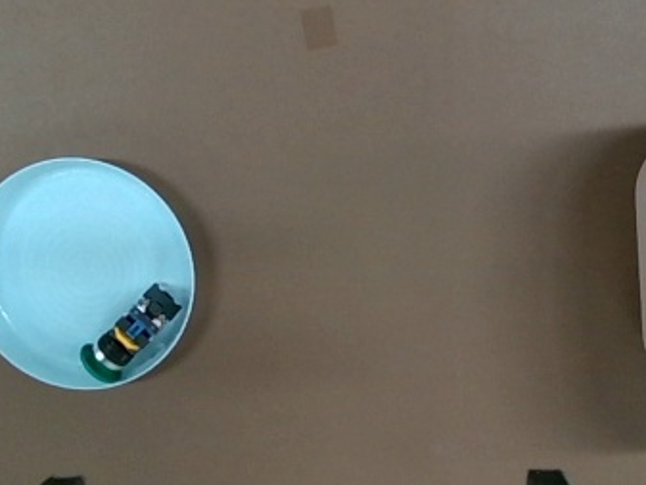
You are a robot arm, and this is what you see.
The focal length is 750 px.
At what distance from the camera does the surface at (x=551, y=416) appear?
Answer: ~58.7 centimetres.
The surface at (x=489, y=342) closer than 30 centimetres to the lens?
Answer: No.
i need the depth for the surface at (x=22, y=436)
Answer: ~63.8 centimetres.
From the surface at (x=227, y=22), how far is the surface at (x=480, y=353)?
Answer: ~32.3 centimetres.
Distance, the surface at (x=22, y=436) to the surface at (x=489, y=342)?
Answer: ~39.5 centimetres.
